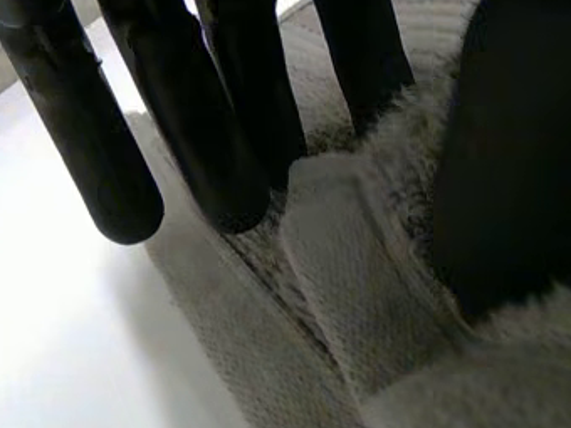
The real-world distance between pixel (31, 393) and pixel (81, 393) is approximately 19 mm.
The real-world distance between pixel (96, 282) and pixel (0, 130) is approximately 292 mm.
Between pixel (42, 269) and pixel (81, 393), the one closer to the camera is pixel (81, 393).
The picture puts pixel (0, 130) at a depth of 437 mm.
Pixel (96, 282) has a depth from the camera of 186 mm.
